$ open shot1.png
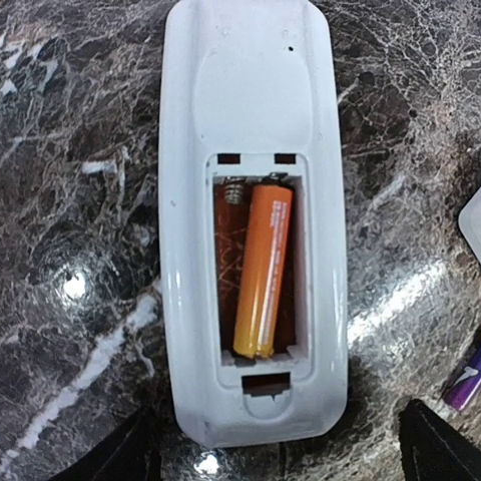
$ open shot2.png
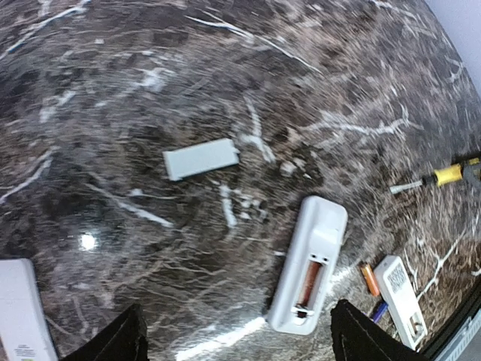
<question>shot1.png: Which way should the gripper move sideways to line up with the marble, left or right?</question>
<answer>right</answer>
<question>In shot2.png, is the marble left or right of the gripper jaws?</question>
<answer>right</answer>
